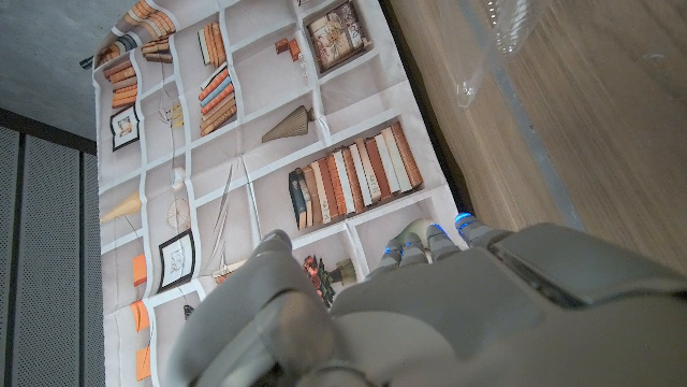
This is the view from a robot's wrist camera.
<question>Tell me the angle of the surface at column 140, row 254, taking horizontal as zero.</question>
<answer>90 deg</answer>
